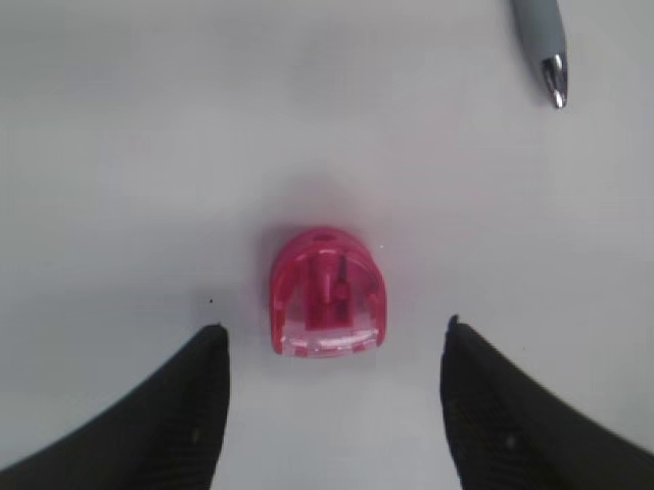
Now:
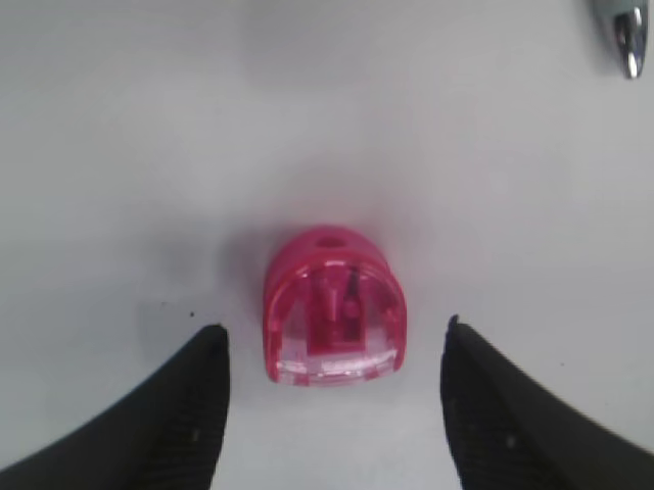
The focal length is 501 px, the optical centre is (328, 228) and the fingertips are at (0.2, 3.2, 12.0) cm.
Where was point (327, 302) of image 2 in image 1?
[321, 285]
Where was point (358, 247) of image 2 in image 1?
[346, 240]
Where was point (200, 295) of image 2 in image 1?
[220, 286]
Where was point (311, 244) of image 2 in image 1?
[309, 238]
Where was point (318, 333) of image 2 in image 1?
[314, 312]
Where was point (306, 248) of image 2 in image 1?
[304, 241]
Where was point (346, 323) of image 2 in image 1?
[337, 303]
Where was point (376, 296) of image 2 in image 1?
[361, 280]
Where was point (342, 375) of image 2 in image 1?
[335, 348]
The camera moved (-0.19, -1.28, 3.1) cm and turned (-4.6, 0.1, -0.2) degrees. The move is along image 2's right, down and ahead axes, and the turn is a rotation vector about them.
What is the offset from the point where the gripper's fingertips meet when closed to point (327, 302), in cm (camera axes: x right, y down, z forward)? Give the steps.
Match in image 1: (321, 285)
Lens distortion: small
Corrected for the turn = (321, 285) rotated by (4.6, -0.1, 0.2) degrees = (320, 245)
Shift in y = 245 - 302 = -57 px
Pixels from centre = 245 - 228 = 17 px
Depth = (focal length · move down - pixels from centre · move ahead) / shift = (501 · (-1.28) - 17 · 3.1) / (-57) = (-641.28 - 52.7) / (-57) = -693.98 / (-57) = 12.2 cm
Right of the camera = (x - centre x) · depth / focal length = (327 - 328) · 12.2 / 501 = 0.0 cm
Down from the camera = (y - centre y) · depth / focal length = (302 - 228) · 12.2 / 501 = 1.8 cm
From the fingertips = (right, down, depth) - fingertips = (0.0, 1.8, 12.2) - (0.2, 3.2, 12.0) = (-0.2, -1.4, 0.2) cm
Between the fingers? maybe
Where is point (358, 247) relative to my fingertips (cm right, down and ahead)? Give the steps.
Match in image 1: (346, 240)
Lens distortion: small
Corrected for the turn = (346, 240) rotated by (4.6, -0.1, 0.2) degrees = (345, 200)
Shift in y = 200 - 247 = -47 px
Pixels from centre = 200 - 228 = -28 px
Depth = (focal length · move down - pixels from centre · move ahead) / shift = (501 · (-1.28) - (-28) · 3.1) / (-47) = (-641.28 - (-86.8)) / (-47) = -554.48 / (-47) = 11.8 cm
Right of the camera = (x - centre x) · depth / focal length = (358 - 328) · 11.8 / 501 = 0.7 cm
Down from the camera = (y - centre y) · depth / focal length = (247 - 228) · 11.8 / 501 = 0.4 cm
From the fingertips = (right, down, depth) - fingertips = (0.7, 0.4, 11.8) - (0.2, 3.2, 12.0) = (0.5, -2.8, -0.2) cm
Between the fingers? no
